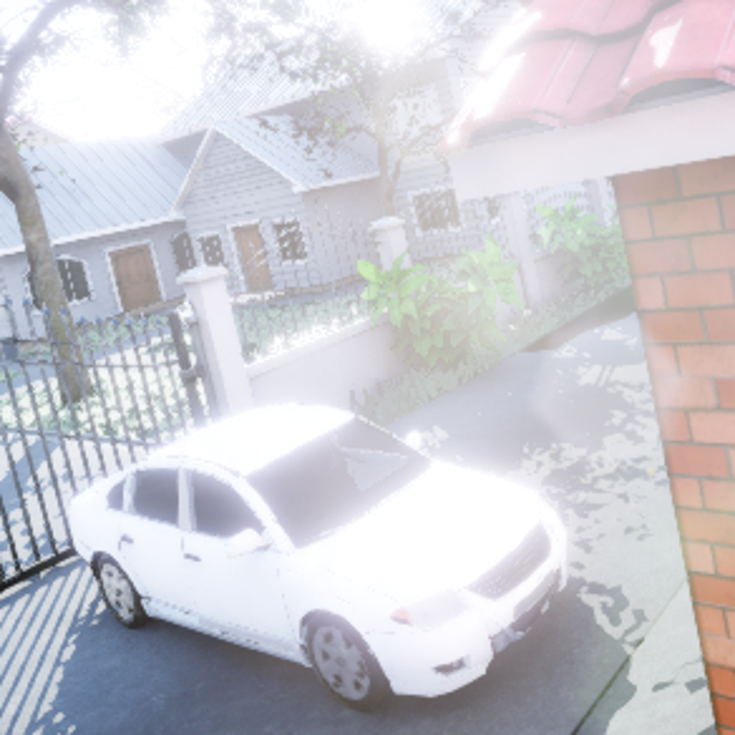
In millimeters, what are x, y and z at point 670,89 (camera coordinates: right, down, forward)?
(867, -794, 2105)

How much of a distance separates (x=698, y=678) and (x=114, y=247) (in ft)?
88.1

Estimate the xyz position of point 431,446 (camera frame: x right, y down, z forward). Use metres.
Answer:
(0.83, 0.88, 9.89)

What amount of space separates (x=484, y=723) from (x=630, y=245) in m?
3.45

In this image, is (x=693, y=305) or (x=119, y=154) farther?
(x=119, y=154)

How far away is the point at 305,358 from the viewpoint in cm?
1141

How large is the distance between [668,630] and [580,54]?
418 centimetres

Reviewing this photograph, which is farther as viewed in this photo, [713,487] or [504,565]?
[504,565]

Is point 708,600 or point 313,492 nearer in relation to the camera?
point 708,600

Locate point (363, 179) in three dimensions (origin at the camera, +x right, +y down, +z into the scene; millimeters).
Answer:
(-32, -6001, 25147)

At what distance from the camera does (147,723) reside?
6195 millimetres

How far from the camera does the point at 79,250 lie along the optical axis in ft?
91.7

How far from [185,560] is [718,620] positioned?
444 cm

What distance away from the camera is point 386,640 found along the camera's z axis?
518 cm

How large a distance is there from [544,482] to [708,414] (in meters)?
5.45

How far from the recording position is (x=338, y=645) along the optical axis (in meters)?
5.51

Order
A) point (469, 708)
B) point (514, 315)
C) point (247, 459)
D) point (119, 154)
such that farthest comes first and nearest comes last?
point (119, 154), point (514, 315), point (247, 459), point (469, 708)

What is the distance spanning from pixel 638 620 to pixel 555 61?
4.38m

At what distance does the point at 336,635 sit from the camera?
5491 mm

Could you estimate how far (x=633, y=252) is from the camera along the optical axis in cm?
271

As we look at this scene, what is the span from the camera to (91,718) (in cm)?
647

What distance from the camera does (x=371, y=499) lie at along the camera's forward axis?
6.17m

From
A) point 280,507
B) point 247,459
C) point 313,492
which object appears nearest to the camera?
point 247,459
